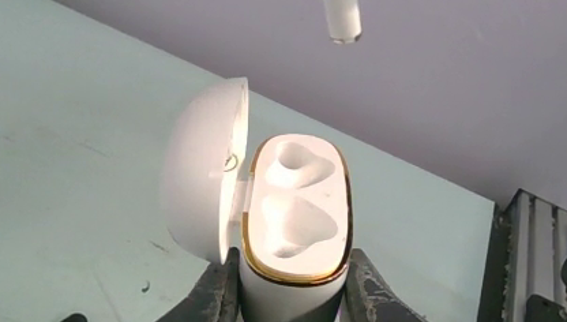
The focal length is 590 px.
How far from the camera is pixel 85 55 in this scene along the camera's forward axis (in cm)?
71.0

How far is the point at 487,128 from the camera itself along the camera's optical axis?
2.336 feet

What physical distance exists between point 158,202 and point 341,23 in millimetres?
434

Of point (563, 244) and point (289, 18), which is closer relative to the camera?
point (563, 244)

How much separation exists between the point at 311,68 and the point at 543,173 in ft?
1.045

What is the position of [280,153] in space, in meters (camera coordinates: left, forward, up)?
(0.001, 0.142, 0.002)

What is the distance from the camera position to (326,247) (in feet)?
0.377

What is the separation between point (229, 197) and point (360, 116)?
66.3 cm

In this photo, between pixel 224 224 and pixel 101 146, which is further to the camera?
pixel 101 146

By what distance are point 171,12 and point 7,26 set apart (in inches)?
7.92

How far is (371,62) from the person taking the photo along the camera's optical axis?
28.72 inches

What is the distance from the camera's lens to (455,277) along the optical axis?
551 mm

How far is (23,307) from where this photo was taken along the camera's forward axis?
1.297 ft

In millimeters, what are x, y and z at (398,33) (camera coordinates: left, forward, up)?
(-139, 703, 152)

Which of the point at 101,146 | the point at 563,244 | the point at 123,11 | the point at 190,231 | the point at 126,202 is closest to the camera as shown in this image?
the point at 190,231

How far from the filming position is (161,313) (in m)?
0.423

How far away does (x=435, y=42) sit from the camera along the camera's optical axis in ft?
2.273

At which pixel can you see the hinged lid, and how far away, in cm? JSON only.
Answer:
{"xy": [203, 167], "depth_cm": 10.9}
